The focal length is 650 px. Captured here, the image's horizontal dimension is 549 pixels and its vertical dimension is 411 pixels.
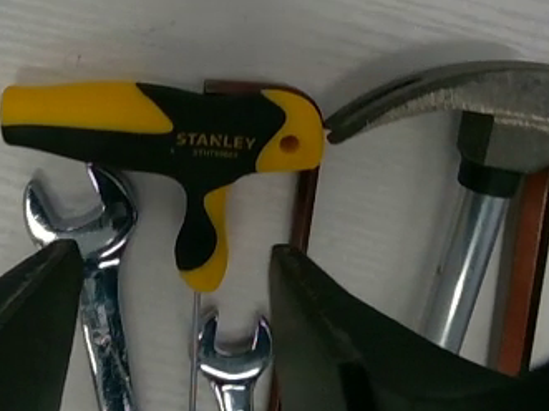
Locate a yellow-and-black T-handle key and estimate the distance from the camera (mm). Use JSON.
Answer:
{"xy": [161, 128], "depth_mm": 148}

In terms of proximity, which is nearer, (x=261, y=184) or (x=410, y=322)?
(x=261, y=184)

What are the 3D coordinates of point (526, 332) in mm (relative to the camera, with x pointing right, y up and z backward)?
(74, -38, -203)

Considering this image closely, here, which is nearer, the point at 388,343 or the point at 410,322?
the point at 388,343

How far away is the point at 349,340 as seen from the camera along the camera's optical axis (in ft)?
0.294

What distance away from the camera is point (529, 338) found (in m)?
0.204

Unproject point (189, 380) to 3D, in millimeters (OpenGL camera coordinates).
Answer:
(-26, -53, -196)

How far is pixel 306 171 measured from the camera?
0.565ft

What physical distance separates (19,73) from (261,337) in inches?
3.95

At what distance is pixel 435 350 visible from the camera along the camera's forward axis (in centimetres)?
8.9

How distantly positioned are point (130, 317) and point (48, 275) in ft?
0.235

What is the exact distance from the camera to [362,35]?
162mm

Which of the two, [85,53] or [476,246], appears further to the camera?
[476,246]

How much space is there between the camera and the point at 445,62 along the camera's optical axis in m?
0.169

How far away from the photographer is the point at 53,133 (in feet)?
0.485

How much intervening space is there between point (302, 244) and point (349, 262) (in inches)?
0.65

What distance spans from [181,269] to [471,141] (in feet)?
0.258

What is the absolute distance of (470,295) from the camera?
18.2cm
